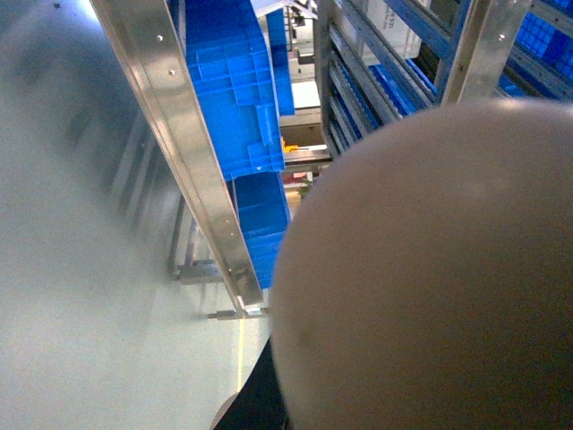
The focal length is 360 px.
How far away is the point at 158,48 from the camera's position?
0.572 m

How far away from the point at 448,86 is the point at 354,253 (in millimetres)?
693

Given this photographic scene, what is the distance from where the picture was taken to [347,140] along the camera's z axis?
1.498 meters

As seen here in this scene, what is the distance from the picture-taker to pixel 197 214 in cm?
87.7

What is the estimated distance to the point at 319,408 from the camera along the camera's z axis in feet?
0.227

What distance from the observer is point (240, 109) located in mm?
754

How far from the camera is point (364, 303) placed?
65 mm

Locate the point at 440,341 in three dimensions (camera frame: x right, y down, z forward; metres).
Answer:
(0.024, 0.020, 0.060)

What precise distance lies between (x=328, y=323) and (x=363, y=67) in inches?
50.27

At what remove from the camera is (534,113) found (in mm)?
67

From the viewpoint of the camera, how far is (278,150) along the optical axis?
84.4cm

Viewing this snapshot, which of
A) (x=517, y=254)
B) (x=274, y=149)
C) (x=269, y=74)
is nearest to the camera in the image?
(x=517, y=254)

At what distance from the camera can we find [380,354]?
6.4 centimetres

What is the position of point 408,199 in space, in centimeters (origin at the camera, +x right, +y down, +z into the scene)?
(2.1, -0.5, 6.6)

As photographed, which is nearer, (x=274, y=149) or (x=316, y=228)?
(x=316, y=228)

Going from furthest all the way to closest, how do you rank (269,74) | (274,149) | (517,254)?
(274,149) > (269,74) > (517,254)

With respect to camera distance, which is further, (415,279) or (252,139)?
(252,139)

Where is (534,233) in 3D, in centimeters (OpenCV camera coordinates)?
(3.9, 0.1, 5.8)

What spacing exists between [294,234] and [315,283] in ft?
0.048

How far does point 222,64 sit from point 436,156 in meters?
0.695

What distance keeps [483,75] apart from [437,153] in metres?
0.699

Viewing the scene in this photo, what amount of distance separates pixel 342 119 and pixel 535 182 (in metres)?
1.552

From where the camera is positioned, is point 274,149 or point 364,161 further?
point 274,149
